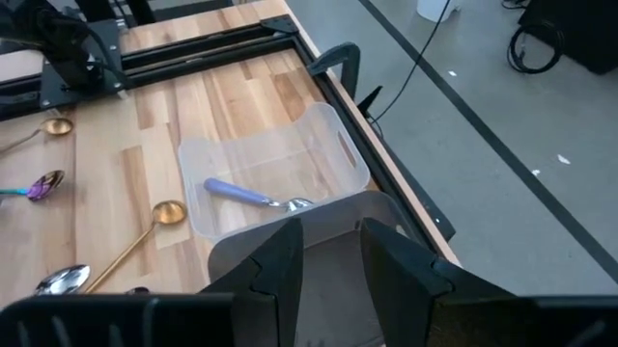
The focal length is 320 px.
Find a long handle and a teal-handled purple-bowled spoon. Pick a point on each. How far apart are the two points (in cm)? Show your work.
Long handle: pixel (215, 186), depth: about 42.0 cm
Teal-handled purple-bowled spoon: pixel (48, 182), depth: about 41.5 cm
Offset in the image plane: about 22.2 cm
Depth offset = 42.0 - 41.5 = 0.5 cm
Straight-line distance = sqrt(offset in the image plane^2 + depth offset^2) = sqrt(22.2^2 + 0.5^2) = 22.2 cm
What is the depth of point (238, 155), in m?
0.458
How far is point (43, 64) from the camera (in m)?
0.533
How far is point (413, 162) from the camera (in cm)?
145.7
